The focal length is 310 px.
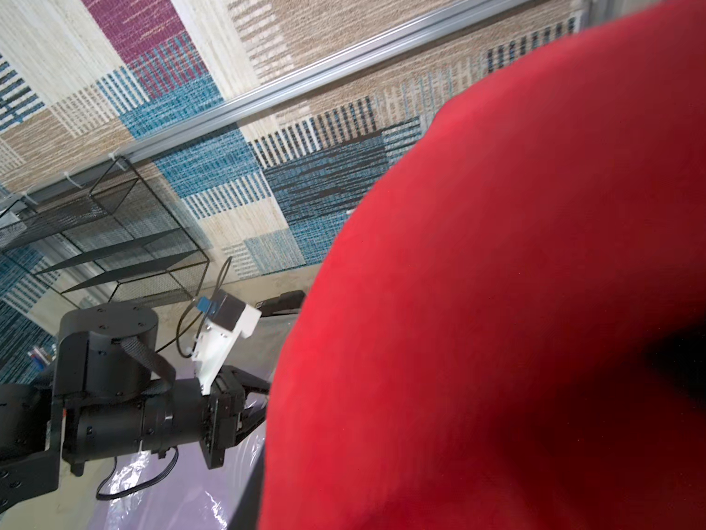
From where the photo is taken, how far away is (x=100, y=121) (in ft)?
1.798

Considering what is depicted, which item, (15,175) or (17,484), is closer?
(17,484)

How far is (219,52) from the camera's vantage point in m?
0.489

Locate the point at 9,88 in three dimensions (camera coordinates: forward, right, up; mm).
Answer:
(497, -645, 308)

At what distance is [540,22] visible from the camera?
1.632ft

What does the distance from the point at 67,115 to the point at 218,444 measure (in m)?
0.657

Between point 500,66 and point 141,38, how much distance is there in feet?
1.922

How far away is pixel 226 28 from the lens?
18.42 inches

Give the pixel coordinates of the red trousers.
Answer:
[522,295]

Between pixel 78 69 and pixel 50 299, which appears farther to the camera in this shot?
pixel 50 299

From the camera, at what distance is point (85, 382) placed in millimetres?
226

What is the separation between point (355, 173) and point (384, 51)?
8.55 inches

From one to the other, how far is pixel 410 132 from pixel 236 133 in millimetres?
334

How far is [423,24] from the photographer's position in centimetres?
46.4

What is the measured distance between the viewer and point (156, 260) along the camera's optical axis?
762 millimetres

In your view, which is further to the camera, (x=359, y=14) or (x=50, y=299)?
(x=50, y=299)

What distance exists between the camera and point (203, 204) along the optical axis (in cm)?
69.1

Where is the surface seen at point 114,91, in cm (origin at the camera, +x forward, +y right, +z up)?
(51.4, -43.8, 29.8)
